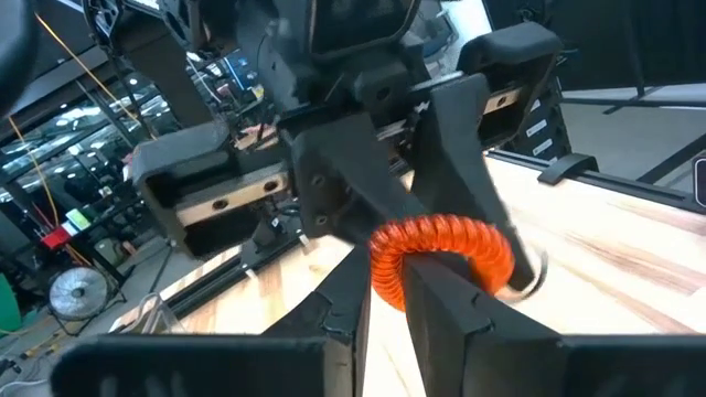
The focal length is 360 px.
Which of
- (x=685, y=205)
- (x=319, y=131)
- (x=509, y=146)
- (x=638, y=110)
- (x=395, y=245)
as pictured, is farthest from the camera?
(x=638, y=110)

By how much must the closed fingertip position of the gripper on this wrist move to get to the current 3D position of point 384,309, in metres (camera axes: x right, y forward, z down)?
(0.021, 0.269, 0.095)

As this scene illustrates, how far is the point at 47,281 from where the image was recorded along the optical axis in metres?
3.511

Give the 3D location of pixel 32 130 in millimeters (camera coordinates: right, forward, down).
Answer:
(-3267, 3574, -721)

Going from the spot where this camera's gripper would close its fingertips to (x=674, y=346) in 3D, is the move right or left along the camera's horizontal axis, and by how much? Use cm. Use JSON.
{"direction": "right", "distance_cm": 2.2}

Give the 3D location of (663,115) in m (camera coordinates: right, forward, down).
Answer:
(1.630, 1.869, -0.459)

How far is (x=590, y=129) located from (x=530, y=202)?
2126mm

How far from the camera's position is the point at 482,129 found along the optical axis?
186 mm

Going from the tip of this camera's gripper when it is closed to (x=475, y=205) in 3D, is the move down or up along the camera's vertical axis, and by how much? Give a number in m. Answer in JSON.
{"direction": "up", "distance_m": 0.018}

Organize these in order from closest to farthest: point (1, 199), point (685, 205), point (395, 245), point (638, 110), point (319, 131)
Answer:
point (395, 245)
point (319, 131)
point (685, 205)
point (638, 110)
point (1, 199)

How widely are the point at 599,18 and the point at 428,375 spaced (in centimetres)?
271.5

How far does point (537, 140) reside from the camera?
0.685 m

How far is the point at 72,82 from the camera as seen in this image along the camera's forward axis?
3.591m

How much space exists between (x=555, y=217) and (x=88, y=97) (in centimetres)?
455.6

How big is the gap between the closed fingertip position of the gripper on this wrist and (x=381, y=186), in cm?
3.0

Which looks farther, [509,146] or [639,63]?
[639,63]

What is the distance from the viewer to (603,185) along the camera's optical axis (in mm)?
367

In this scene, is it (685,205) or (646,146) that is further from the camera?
(646,146)

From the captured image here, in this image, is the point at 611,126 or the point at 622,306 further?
the point at 611,126

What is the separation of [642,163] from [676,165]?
13.0 cm

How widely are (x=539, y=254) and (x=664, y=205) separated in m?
0.110

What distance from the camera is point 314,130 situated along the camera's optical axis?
0.129m

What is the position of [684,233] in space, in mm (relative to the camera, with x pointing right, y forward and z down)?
(259, 278, 25)

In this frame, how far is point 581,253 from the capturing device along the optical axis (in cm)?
31.1

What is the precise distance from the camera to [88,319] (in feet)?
10.820

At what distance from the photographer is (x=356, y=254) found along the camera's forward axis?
99 millimetres

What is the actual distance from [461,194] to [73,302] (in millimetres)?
4215
